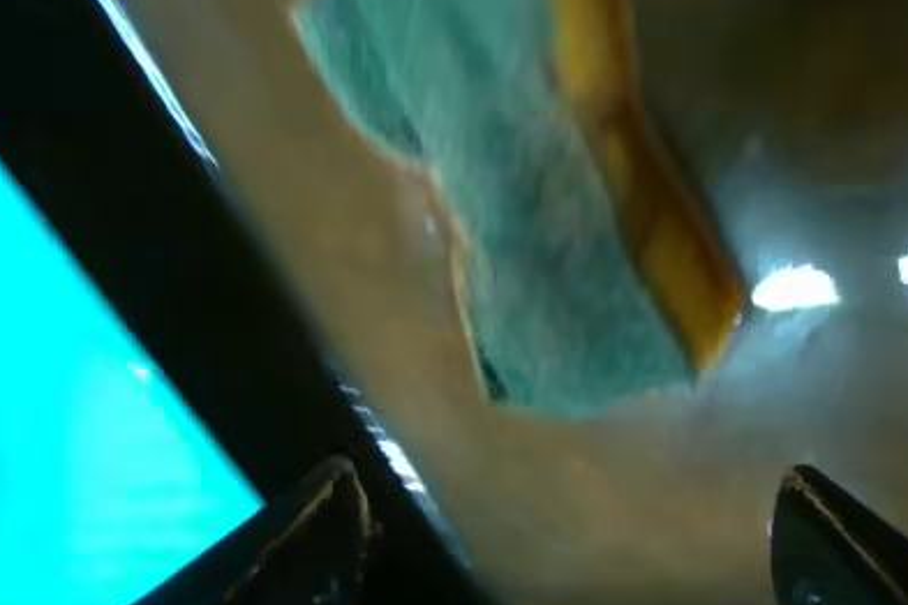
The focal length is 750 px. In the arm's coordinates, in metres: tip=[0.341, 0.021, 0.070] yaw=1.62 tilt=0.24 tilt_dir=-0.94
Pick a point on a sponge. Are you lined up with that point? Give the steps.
Sponge: pixel (525, 162)
Spot straight below the gripper: (618, 285)
Offset right in the image ≈ -0.017 m
Offset up in the image ≈ 0.022 m
Image right, in the arm's axes = (cos(yaw), sin(yaw)) = (cos(1.62), sin(1.62)) = (-0.049, 0.999)
Image up, in the arm's axes = (-sin(yaw), cos(yaw)) = (-0.999, -0.049)
Move = offset right * image right + offset up * image up = -0.017 * (-0.049, 0.999) + 0.022 * (-0.999, -0.049) = (-0.021, -0.018) m
Goal = tip + move = (0.341, 0.021) + (-0.021, -0.018) = (0.320, 0.003) m
Distance to move = sqrt((-0.021)^2 + (-0.018)^2) = 0.028 m
Lined up (within 0.02 m)? 0.028 >= 0.02, so no
